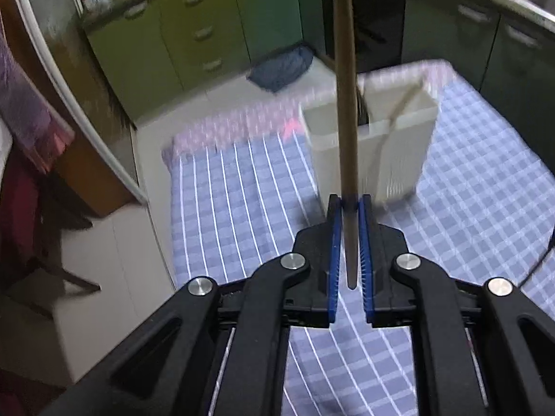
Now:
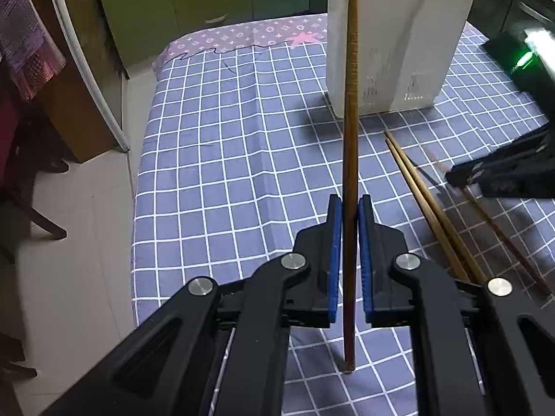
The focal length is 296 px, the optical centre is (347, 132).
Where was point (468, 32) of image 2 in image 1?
[451, 84]
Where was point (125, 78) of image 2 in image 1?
[133, 129]
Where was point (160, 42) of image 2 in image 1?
[162, 92]
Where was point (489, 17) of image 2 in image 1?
[477, 42]
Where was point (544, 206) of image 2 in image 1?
[515, 271]
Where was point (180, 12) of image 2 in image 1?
[177, 62]
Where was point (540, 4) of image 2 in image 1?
[526, 26]
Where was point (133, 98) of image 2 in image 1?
[143, 147]
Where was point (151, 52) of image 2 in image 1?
[156, 103]
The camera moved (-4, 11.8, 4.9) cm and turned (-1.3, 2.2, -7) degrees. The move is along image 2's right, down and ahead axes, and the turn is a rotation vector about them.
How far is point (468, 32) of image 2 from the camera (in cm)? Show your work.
Match in image 1: (451, 84)
Lens distortion: too large to triangulate
Depth by eye ≈ 53.7 cm
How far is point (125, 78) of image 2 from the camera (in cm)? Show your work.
Match in image 1: (133, 129)
Lens distortion: too large to triangulate
Depth by eye ≈ 140.6 cm
